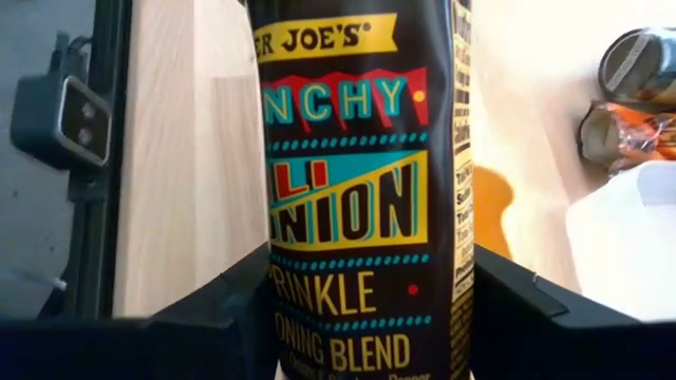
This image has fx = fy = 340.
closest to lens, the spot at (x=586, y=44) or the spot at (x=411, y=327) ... spot at (x=411, y=327)
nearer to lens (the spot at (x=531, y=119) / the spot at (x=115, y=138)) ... spot at (x=115, y=138)
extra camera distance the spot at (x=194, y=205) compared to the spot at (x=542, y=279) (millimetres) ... 168
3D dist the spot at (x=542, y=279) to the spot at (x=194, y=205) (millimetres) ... 220
